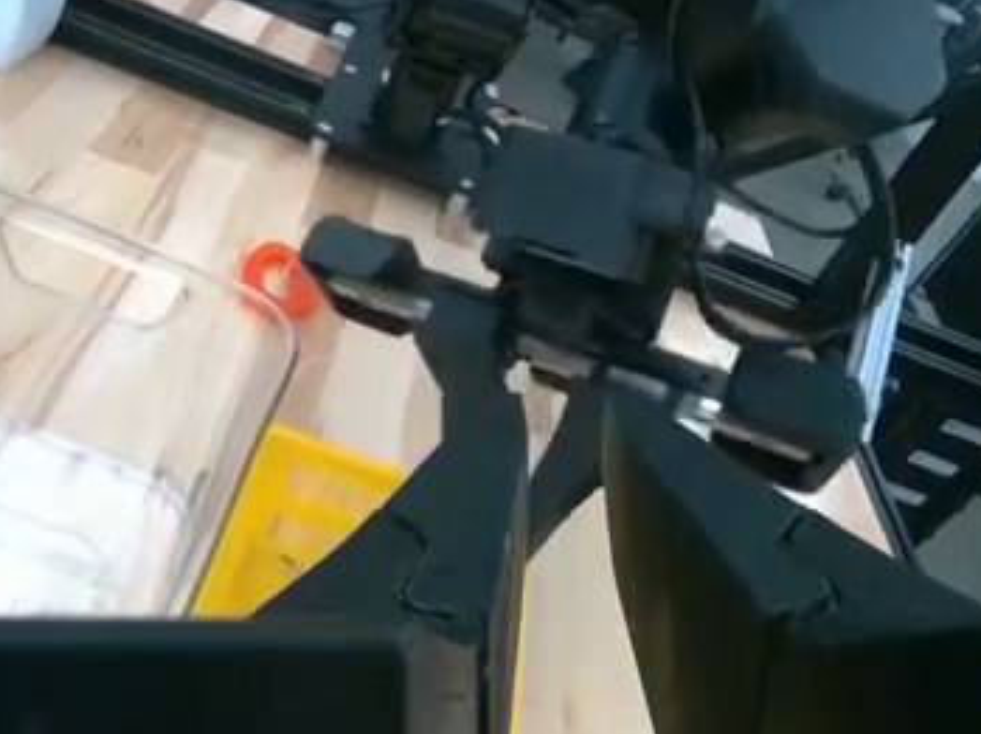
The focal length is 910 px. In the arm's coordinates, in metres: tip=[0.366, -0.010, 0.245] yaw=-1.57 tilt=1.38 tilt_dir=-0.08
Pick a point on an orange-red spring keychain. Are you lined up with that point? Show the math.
Orange-red spring keychain: pixel (276, 274)
Where the gripper would land if lowered straight down: below the image
Gap right in the image ~ -0.054 m
Gap up in the image ~ 0.363 m
Image right, in the arm's axes = (cos(yaw), sin(yaw)) = (cos(-1.57), sin(-1.57)) = (0.001, -1.000)
Image up, in the arm's axes = (-sin(yaw), cos(yaw)) = (1.000, 0.001)
Move = gap right * image right + gap up * image up = -0.054 * (0.001, -1.000) + 0.363 * (1.000, 0.001) = (0.363, 0.054) m
Target = tip + move = (0.366, -0.010) + (0.363, 0.054) = (0.729, 0.044) m
Length of the move = sqrt(0.363**2 + 0.054**2) = 0.367 m
Lined up (within 0.02 m)? 0.367 >= 0.02, so no
